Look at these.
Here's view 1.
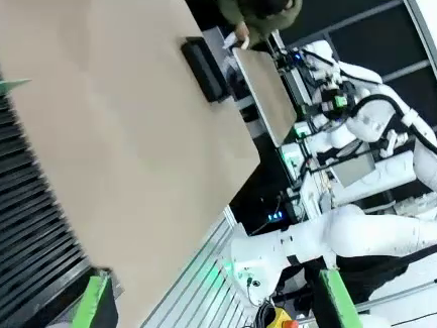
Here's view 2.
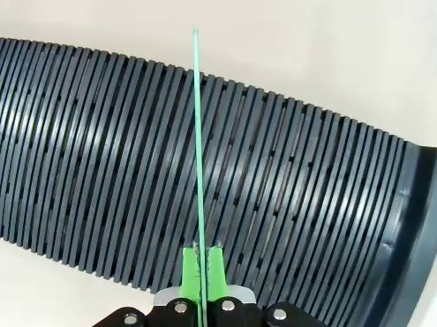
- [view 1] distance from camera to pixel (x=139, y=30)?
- 28.1 inches
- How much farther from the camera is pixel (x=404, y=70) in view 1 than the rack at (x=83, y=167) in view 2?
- 160.9 inches
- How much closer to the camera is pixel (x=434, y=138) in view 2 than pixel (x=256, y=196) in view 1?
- 72.2 inches
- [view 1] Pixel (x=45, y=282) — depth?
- 11.7 inches
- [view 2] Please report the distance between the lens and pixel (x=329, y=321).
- 9.5 inches
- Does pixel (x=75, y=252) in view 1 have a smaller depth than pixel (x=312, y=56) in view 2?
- no
